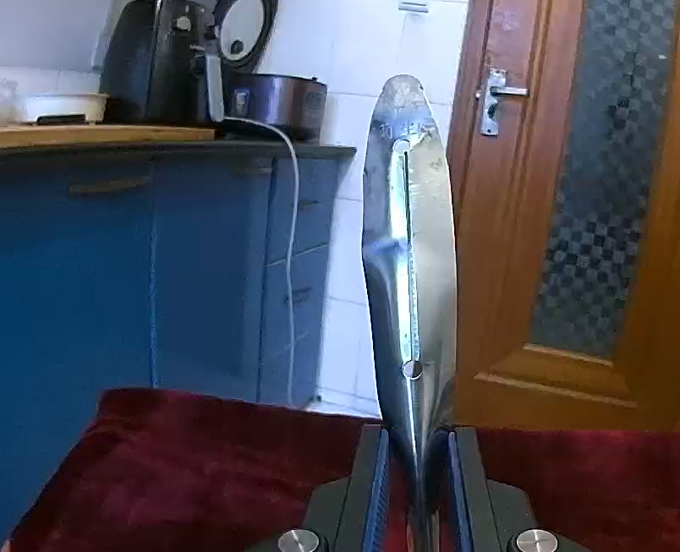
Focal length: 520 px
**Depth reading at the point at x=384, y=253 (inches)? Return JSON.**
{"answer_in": 5.1}

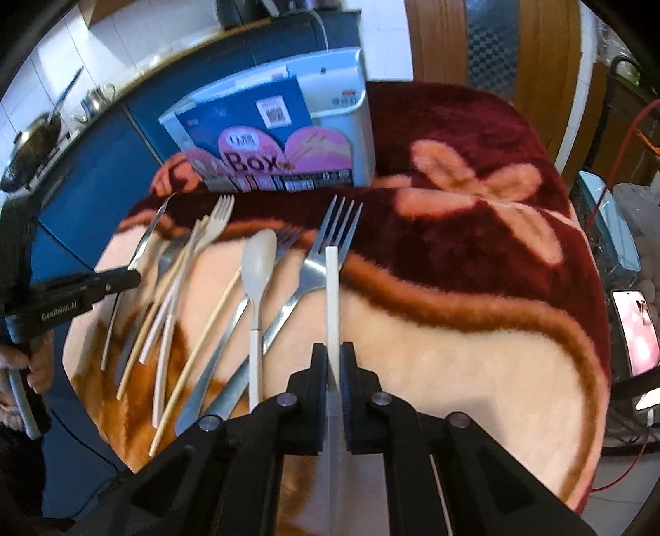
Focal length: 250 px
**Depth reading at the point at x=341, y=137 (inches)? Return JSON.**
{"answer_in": 6.3}

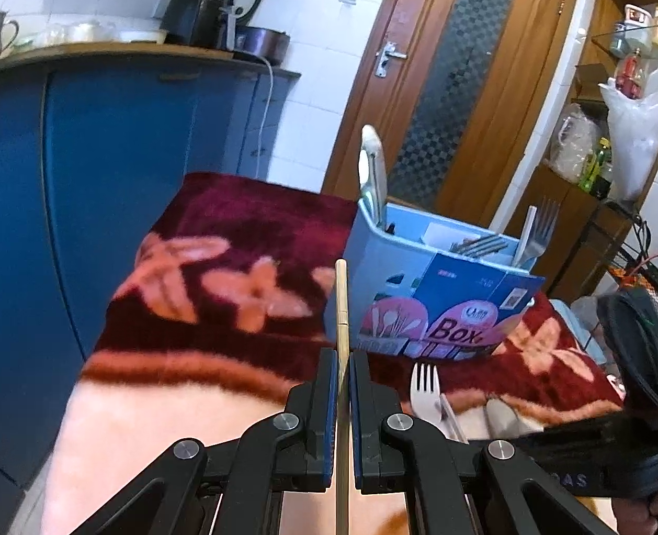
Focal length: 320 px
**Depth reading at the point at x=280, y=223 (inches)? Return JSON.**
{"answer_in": 15.9}

